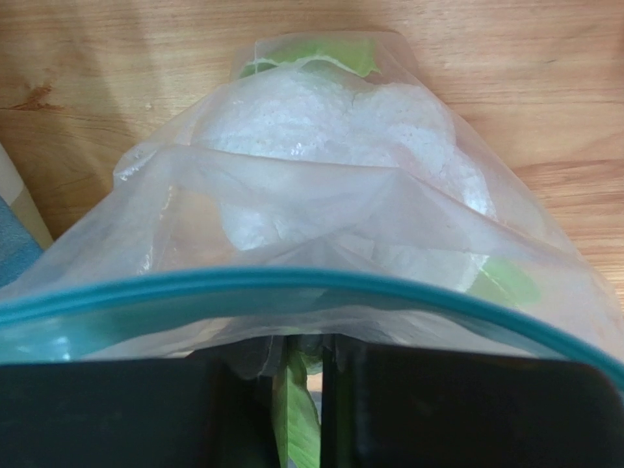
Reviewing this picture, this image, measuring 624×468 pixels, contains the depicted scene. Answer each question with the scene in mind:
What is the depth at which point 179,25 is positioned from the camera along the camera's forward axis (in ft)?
0.535

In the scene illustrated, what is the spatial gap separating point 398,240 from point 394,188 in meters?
0.016

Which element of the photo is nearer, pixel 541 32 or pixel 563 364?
pixel 563 364

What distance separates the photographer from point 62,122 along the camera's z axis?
0.189 m

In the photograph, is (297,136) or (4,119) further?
(4,119)

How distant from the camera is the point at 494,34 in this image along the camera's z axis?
0.516 ft

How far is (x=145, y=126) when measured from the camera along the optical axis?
18.7 centimetres

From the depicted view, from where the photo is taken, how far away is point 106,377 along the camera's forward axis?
0.109 feet

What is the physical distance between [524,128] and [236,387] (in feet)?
0.570

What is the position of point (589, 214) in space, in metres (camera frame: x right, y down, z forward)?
(0.130, -0.009, 0.197)

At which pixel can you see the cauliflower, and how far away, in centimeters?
[323,127], 12.6 centimeters

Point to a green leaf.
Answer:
[294,419]

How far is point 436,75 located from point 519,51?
0.103 ft

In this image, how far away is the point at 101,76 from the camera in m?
0.176

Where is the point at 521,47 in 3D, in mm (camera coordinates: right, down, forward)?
(80, -71, 159)

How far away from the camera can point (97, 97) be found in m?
0.182

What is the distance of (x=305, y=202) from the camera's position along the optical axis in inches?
4.78

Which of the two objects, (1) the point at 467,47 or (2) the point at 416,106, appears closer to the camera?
(2) the point at 416,106

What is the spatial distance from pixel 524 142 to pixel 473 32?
52mm
